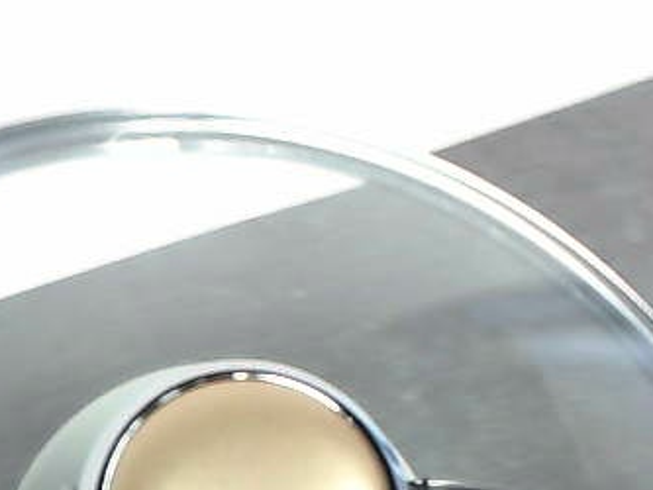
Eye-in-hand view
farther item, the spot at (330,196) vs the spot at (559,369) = The spot at (330,196).
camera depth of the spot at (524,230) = 0.23 m.
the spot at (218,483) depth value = 0.11 m.
